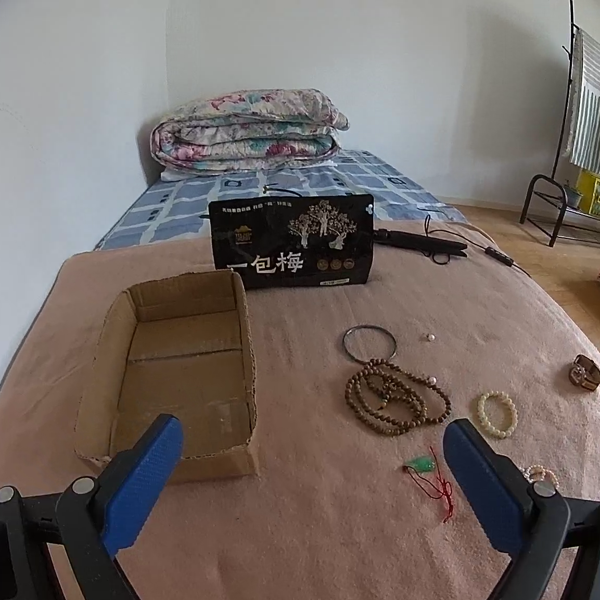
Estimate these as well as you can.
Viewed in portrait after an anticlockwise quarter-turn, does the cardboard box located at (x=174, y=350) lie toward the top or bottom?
bottom
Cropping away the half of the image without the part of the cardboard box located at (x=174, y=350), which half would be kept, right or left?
left
